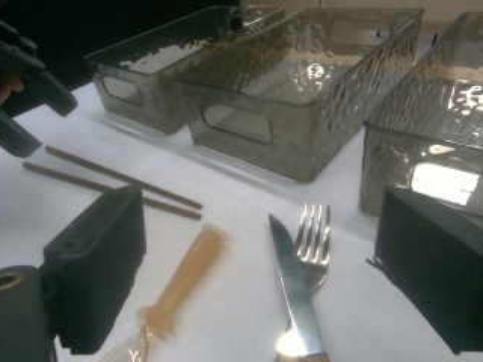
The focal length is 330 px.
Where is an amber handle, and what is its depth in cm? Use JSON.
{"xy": [156, 314], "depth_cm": 20.5}
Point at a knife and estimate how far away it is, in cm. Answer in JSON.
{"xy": [302, 338], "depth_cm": 17.8}
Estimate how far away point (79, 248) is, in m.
0.068
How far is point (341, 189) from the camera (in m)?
0.276
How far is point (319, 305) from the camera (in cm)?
20.1
